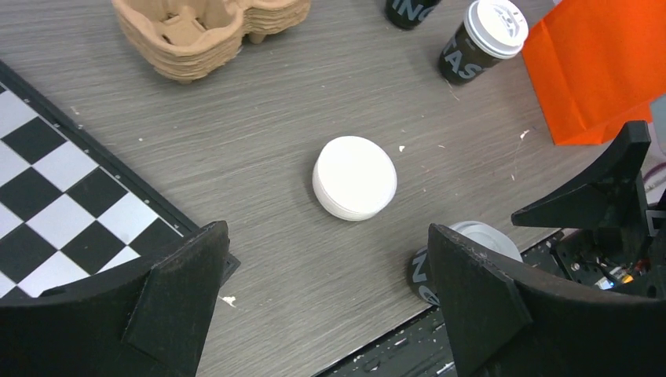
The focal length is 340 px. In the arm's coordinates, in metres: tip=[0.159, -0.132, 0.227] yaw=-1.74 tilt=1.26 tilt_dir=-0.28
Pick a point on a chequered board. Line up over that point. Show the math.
Chequered board: at (55, 189)
Spot straight below the gripper: (262, 282)
Offset right in the image ≈ -0.189 m
Offset up in the image ≈ 0.070 m
Image right, in the arm's axes = (cos(yaw), sin(yaw)) = (cos(-1.74), sin(-1.74)) = (-0.168, -0.986)
Image up, in the arm's axes = (-sin(yaw), cos(yaw)) = (0.986, -0.168)
Move = offset right * image right + offset up * image up = -0.189 * (-0.168, -0.986) + 0.070 * (0.986, -0.168) = (0.101, 0.175) m
Goal = tip + move = (0.159, -0.132) + (0.101, 0.175) = (0.260, 0.043) m
Distance to move = sqrt(0.101^2 + 0.175^2) = 0.202 m
Lined up to begin with (within 0.02 m)? 0.202 >= 0.02, so no
